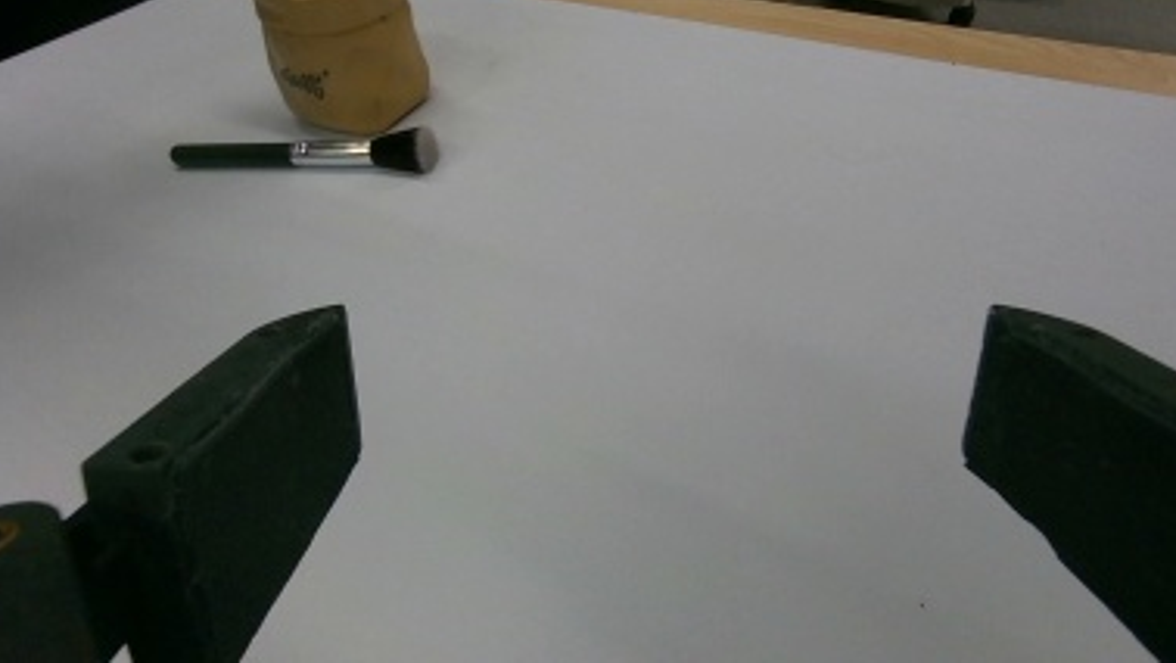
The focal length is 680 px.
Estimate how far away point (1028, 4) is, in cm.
174.8
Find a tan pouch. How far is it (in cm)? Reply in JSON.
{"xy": [346, 57], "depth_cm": 33.6}
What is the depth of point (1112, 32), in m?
1.61
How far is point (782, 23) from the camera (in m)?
0.47
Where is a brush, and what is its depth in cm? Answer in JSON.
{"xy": [399, 150], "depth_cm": 33.0}
